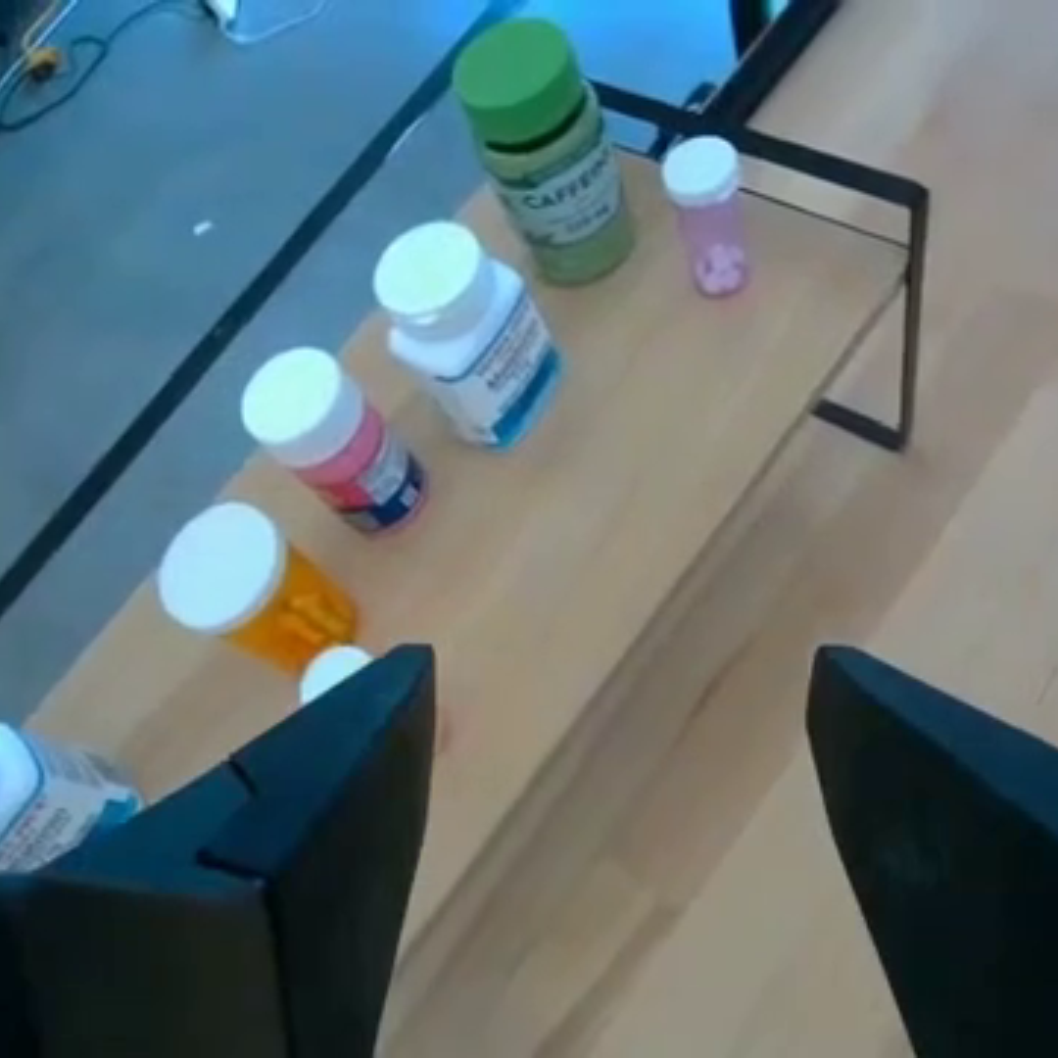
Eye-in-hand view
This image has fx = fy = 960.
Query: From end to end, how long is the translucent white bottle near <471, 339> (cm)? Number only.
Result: 9
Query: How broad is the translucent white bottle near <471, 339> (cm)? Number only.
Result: 5
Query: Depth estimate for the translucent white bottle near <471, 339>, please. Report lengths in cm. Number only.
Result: 33
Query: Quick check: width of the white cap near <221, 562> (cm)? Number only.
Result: 4
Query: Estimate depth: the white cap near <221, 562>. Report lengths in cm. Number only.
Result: 32
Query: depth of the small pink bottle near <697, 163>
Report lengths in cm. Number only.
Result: 33
